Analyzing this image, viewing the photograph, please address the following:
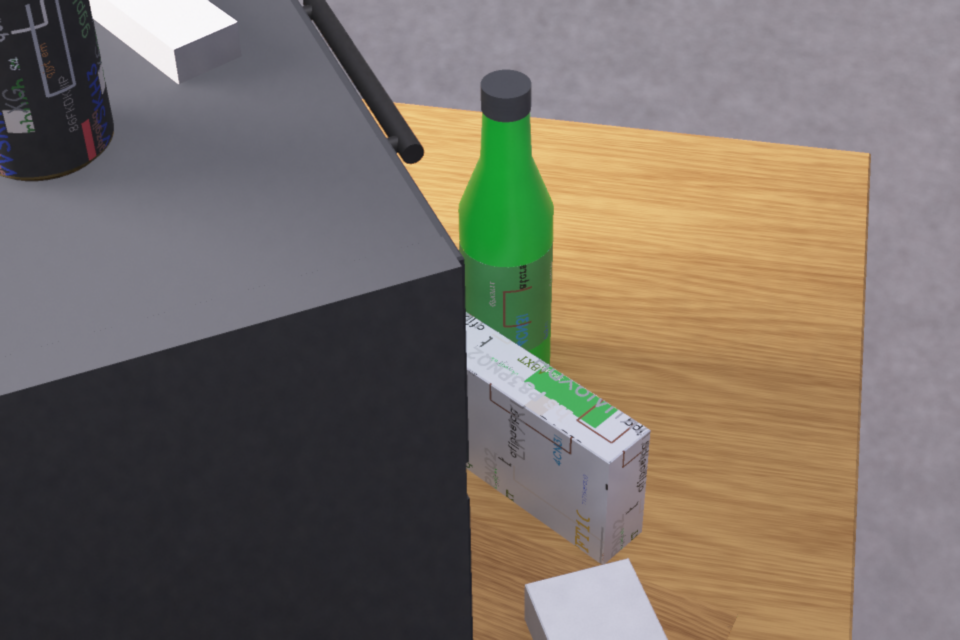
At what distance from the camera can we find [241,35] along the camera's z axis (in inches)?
26.48

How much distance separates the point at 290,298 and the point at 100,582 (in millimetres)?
131

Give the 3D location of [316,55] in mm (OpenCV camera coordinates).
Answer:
(-66, -107, 661)

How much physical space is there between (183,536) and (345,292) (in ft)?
0.375

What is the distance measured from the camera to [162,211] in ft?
1.927

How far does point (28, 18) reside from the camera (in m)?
0.553

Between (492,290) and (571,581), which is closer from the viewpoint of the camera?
(571,581)

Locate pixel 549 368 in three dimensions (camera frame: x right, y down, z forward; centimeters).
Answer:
(4.2, 2.9, 98.5)

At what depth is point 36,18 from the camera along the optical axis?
555mm

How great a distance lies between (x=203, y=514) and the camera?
590mm

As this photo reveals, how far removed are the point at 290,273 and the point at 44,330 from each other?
84mm

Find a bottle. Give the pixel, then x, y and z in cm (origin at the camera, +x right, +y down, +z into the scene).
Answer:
(508, 221), at (1.7, -6.0, 100.0)

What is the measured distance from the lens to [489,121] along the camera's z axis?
0.969m

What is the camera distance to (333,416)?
584mm

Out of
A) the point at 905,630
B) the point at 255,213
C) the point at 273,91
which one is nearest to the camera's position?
the point at 255,213

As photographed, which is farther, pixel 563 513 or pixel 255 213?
pixel 563 513

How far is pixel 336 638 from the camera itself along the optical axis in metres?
0.666

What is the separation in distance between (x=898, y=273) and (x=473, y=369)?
1346mm
